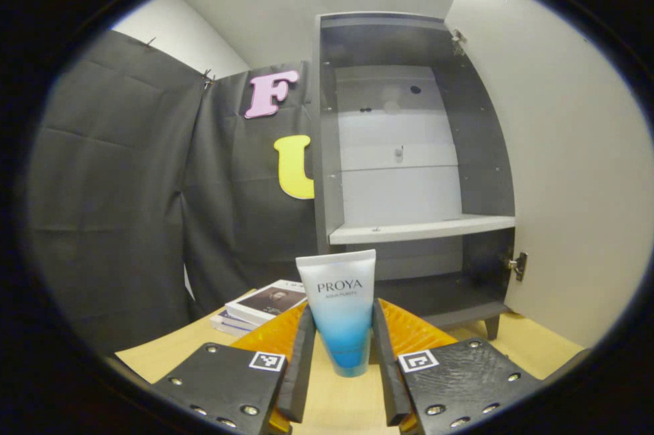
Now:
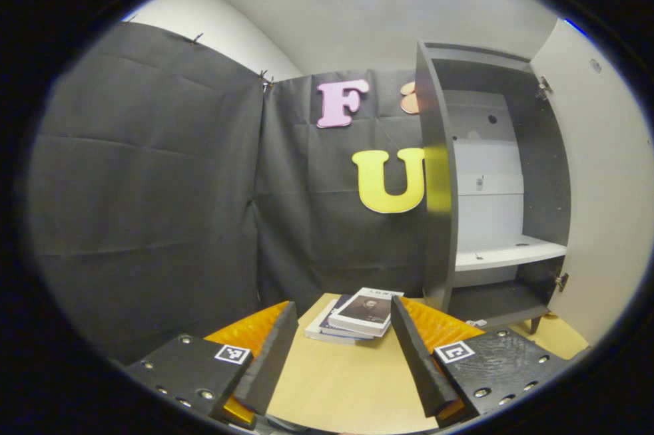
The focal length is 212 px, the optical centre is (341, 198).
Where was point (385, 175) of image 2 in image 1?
[306, 159]
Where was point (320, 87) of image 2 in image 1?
[253, 80]
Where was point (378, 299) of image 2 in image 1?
[289, 291]
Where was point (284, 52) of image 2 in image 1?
[236, 52]
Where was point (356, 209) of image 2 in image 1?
[276, 195]
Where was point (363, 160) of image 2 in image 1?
[284, 146]
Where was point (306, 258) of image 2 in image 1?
[232, 251]
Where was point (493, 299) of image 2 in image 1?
[425, 292]
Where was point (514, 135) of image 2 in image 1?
[442, 103]
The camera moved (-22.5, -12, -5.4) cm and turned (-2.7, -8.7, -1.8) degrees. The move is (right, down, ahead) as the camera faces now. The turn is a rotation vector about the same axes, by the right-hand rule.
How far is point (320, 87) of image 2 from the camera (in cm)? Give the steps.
Match in image 1: (253, 80)
Lens distortion: too large to triangulate
Depth ≈ 111.0 cm
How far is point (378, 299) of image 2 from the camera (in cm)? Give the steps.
Match in image 1: (289, 291)
Lens distortion: too large to triangulate
Depth ≈ 68.9 cm
